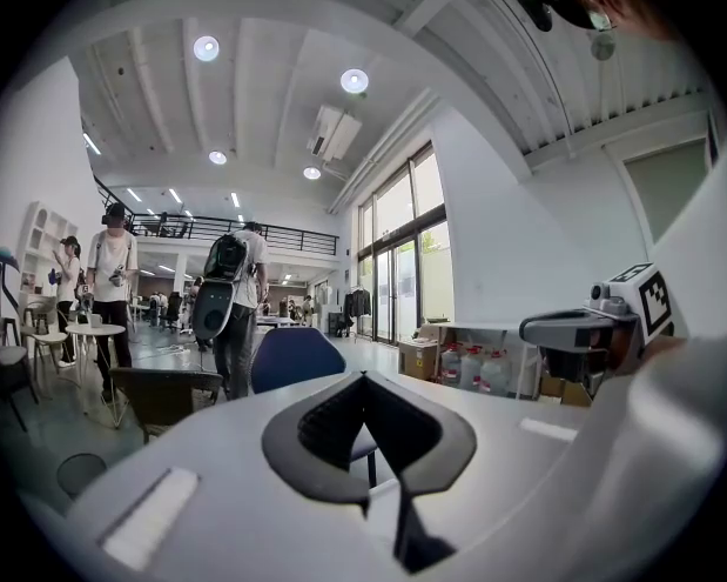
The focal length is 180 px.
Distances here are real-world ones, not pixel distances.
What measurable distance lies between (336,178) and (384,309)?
481.6 centimetres

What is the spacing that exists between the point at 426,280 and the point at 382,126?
400.1cm

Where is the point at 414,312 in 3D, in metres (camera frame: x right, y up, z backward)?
(1.020, -0.431, -3.505)

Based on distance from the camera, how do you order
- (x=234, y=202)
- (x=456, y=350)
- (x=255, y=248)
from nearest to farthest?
(x=255, y=248), (x=456, y=350), (x=234, y=202)

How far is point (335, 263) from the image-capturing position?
6367 millimetres

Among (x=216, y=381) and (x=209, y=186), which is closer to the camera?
(x=216, y=381)

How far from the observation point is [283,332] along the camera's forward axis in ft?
2.65

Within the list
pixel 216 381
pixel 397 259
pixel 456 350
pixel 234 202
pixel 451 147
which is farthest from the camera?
pixel 234 202

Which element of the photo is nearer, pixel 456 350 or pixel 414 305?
pixel 456 350

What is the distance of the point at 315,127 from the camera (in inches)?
132.46

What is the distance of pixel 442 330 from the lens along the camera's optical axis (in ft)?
6.72

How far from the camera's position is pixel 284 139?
4.09m

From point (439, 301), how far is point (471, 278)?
0.85 metres

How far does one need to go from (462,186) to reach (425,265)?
153.8 cm

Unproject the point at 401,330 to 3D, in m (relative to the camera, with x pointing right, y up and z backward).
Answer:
(0.819, -0.877, -3.787)

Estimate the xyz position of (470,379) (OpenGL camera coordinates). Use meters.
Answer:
(1.074, -0.896, -1.534)

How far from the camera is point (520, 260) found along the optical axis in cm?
164.0

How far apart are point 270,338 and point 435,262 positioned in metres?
3.02

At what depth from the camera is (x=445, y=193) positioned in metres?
2.55

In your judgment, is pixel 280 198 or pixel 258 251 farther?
pixel 280 198

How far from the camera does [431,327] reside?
7.373 feet

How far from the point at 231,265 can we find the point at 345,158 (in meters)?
5.18

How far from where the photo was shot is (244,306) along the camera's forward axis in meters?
1.24
